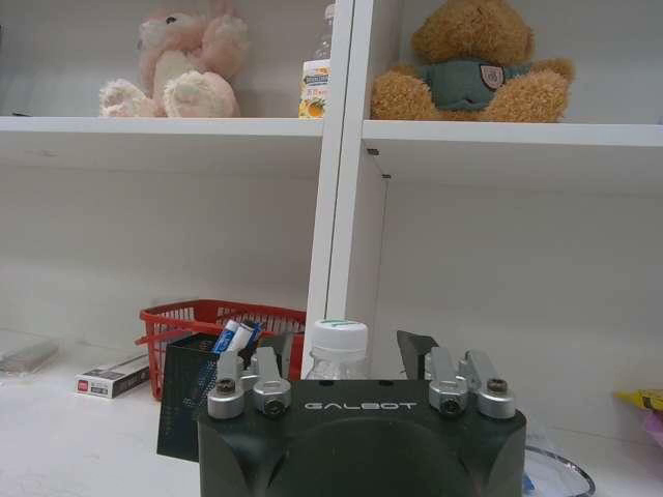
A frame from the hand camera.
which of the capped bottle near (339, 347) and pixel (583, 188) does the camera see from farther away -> pixel (583, 188)
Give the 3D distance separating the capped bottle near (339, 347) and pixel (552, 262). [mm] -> about 457 mm
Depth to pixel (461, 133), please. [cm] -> about 36.3 cm
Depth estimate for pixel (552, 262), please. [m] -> about 0.560 m
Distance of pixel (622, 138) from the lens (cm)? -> about 33.1 cm
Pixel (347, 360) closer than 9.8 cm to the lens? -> no
